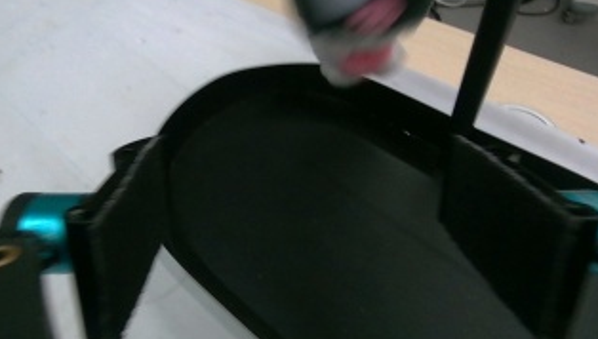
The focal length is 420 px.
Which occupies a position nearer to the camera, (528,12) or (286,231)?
(286,231)

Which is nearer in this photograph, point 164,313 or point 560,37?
point 164,313

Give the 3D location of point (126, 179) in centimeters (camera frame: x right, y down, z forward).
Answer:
(-3.3, 0.2, 7.7)

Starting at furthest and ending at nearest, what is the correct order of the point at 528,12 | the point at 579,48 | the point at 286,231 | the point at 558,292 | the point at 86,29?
the point at 528,12, the point at 579,48, the point at 86,29, the point at 286,231, the point at 558,292

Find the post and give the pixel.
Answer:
[492, 23]

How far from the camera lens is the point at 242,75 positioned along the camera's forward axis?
272mm

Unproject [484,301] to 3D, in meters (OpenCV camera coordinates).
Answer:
(0.089, 0.063, 0.211)

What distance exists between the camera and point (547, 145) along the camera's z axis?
26.2 cm

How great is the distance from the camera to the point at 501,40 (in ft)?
0.540

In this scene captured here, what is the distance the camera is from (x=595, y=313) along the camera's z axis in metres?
0.205

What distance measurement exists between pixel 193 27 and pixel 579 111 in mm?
304

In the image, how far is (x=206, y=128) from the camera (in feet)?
0.931

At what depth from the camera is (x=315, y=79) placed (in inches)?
10.75

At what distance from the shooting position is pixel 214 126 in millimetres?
285

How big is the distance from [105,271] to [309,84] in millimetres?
229

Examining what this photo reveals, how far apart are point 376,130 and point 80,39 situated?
0.284 metres

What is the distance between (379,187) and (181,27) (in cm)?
23.1

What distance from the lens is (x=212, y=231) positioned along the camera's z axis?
24.1cm
